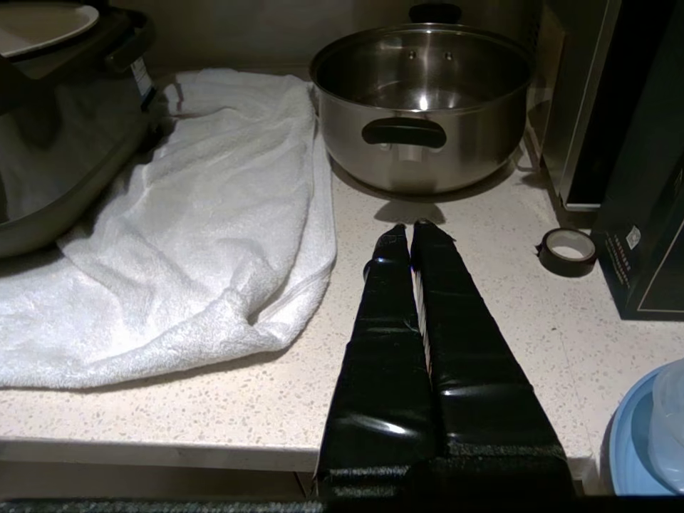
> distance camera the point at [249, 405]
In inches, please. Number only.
14.0
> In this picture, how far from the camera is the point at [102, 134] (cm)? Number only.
50.8
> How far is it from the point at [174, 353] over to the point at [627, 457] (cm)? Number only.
32.9
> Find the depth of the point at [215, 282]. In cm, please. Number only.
43.6
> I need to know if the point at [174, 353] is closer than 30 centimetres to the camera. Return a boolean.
False
